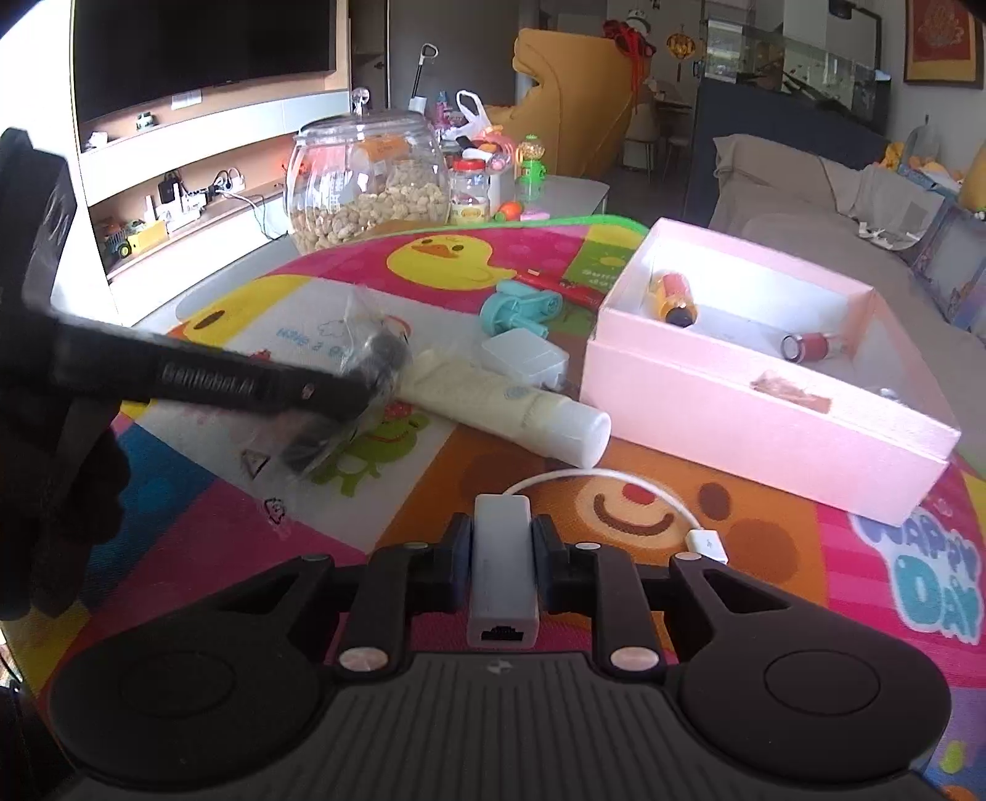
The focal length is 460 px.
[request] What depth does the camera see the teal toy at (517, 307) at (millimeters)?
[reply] 296 millimeters
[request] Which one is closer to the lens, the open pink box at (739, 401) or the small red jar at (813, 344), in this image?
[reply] The open pink box
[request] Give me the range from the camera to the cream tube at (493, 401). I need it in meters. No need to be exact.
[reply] 0.22 meters
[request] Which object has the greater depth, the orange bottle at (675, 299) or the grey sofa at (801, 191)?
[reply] The grey sofa
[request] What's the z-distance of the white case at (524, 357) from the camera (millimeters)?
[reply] 249 millimeters
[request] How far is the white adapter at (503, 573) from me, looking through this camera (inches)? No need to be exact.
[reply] 4 inches
